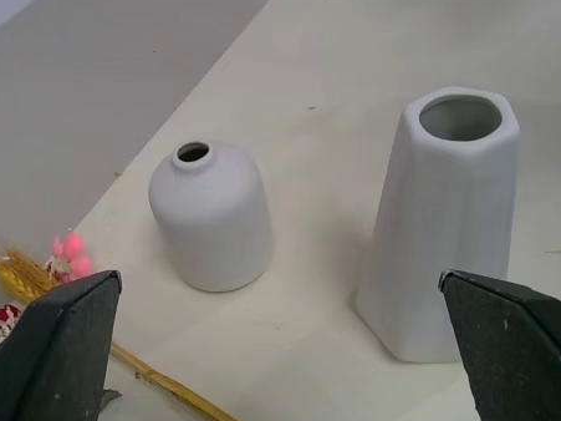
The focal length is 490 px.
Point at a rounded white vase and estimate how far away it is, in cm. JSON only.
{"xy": [209, 207], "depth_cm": 28.8}
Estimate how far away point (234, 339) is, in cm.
32.6
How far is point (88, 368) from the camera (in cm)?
8.3
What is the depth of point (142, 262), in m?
0.376
